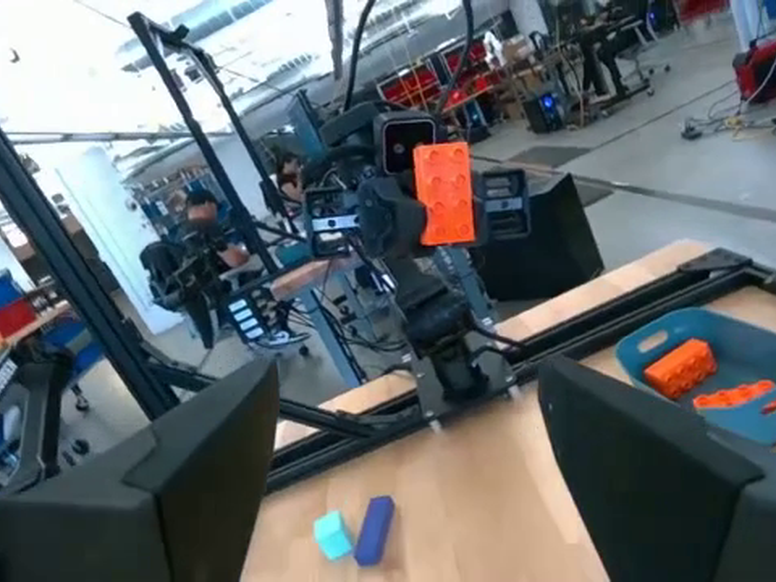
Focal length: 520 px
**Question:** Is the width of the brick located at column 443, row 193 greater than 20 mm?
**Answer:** yes

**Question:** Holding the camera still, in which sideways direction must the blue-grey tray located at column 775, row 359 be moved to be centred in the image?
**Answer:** left

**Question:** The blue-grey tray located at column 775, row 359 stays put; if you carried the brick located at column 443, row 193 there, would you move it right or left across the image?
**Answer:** right

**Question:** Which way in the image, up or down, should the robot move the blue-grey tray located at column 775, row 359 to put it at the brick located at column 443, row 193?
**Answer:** up

